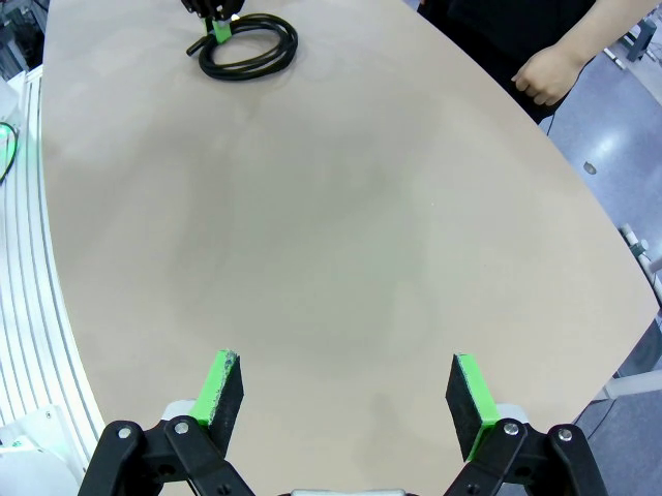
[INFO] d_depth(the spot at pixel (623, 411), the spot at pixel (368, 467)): 0.838 meters
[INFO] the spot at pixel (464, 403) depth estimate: 0.107 meters
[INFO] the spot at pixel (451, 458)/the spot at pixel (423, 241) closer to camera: the spot at pixel (451, 458)
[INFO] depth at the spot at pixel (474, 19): 0.564 meters
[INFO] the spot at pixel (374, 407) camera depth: 0.295 meters
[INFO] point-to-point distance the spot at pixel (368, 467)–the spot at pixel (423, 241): 0.213 meters
